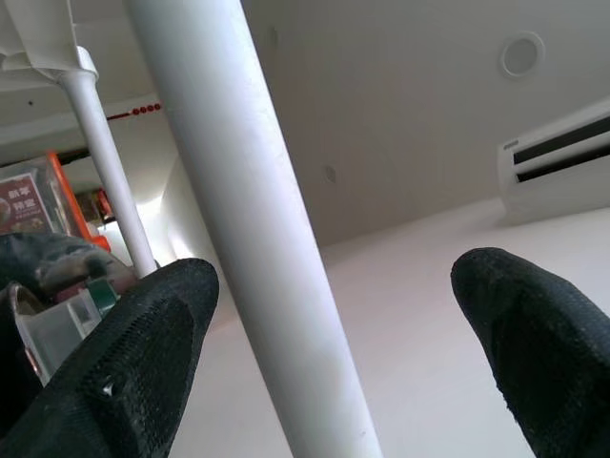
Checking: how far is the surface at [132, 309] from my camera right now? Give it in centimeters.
The depth of the surface at [132, 309] is 7.0 centimeters.
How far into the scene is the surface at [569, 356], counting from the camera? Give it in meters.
The surface at [569, 356] lies at roughly 0.061 meters from the camera.
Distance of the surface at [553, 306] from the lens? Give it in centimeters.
From the viewpoint of this photo, the surface at [553, 306] is 6.7 centimeters away.
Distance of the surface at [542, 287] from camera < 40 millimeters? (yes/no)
No.
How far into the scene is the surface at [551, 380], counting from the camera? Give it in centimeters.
The distance between the lens and the surface at [551, 380] is 6.6 centimeters.
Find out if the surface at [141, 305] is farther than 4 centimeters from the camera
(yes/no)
Yes.
